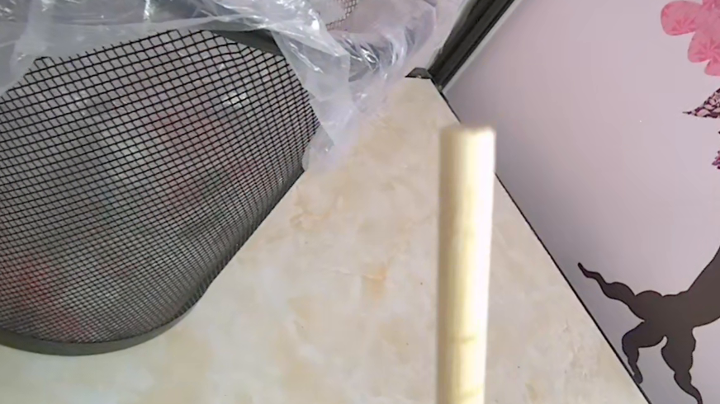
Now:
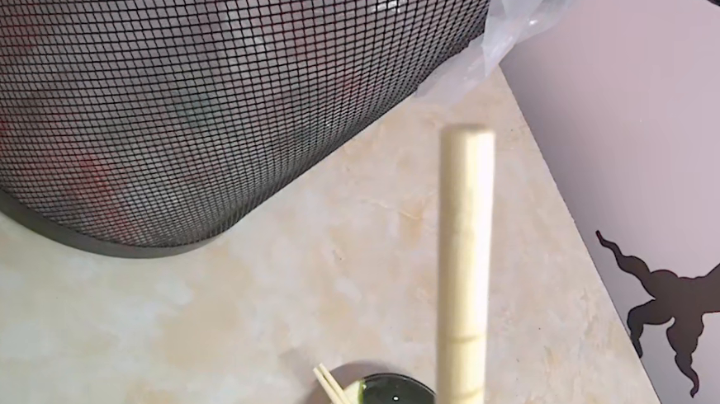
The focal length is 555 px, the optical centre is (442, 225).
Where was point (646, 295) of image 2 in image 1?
[636, 319]
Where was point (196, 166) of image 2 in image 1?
[124, 262]
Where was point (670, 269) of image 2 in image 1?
[654, 289]
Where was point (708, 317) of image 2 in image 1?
[698, 331]
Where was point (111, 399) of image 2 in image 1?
out of view
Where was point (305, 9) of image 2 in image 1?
[171, 121]
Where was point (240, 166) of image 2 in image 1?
[164, 256]
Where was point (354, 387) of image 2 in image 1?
out of view
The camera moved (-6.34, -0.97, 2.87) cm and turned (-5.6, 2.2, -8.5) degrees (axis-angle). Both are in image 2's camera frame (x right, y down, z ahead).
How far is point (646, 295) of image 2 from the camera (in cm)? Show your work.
Same point in image 1: (636, 319)
Lens distortion: small
With the camera's turn undone = (636, 319) rotated by (5.6, -2.2, 8.5) degrees = (598, 289)
Parallax in x = 598 - 646 = -48 px
Pixels from centre = 598 - 442 = 156 px
Depth = (focal length · move right - pixels from centre · move ahead) / parallax = (555 · (-6.34) - 156 · 2.87) / (-48) = (-3518.7 - 447.72) / (-48) = -3966.42 / (-48) = 82.6 cm
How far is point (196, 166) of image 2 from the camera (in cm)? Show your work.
Same point in image 1: (124, 262)
Lens distortion: small
With the camera's turn undone = (124, 262) rotated by (5.6, -2.2, 8.5) degrees = (96, 158)
Parallax in x = 96 - 196 = -100 px
Pixels from centre = 96 - 442 = -346 px
Depth = (focal length · move right - pixels from centre · move ahead) / parallax = (555 · (-6.34) - (-346) · 2.87) / (-100) = (-3518.7 - (-993.02)) / (-100) = -2525.68 / (-100) = 25.3 cm
